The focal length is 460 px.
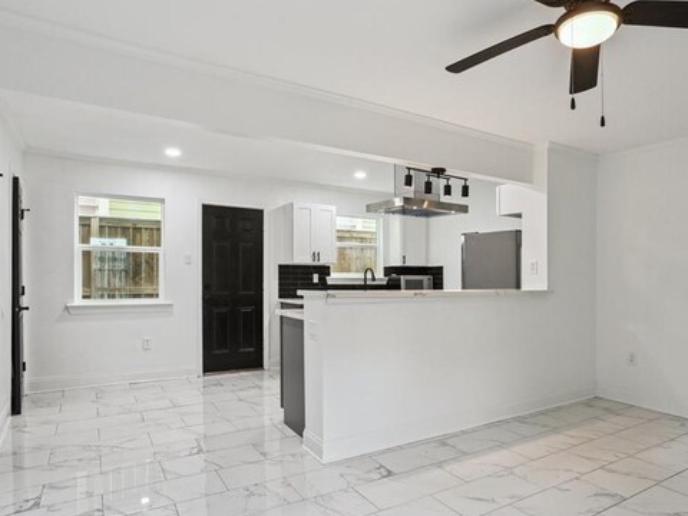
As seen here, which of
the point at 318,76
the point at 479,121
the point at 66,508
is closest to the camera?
the point at 66,508

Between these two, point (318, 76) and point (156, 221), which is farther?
point (156, 221)

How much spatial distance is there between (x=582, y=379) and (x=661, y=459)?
1555mm

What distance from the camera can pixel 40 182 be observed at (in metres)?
5.04

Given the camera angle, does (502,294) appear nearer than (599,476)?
No

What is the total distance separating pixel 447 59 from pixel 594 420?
3.20 m

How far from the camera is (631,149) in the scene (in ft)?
14.2

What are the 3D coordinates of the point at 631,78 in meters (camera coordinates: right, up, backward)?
(1.84, 1.15, -2.86)

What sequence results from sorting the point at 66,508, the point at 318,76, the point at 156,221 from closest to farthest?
the point at 66,508 < the point at 318,76 < the point at 156,221

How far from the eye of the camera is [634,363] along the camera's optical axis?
4284 mm

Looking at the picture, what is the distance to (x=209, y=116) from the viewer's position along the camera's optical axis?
2.88 metres

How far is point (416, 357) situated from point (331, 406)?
0.77 metres

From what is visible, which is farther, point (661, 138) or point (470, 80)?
point (661, 138)

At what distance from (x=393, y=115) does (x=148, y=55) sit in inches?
66.2

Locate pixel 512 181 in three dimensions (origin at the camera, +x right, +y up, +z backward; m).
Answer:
(1.58, 0.71, -4.21)

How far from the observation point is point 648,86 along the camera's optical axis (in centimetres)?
297

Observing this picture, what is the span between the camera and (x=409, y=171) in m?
4.45

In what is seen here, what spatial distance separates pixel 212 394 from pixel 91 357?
147cm

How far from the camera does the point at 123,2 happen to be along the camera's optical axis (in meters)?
2.26

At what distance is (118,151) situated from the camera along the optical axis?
16.3 feet

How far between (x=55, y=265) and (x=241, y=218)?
2.10 metres

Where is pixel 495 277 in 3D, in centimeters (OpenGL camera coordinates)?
(172, -22, -507)

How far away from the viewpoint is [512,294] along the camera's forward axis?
13.0 ft
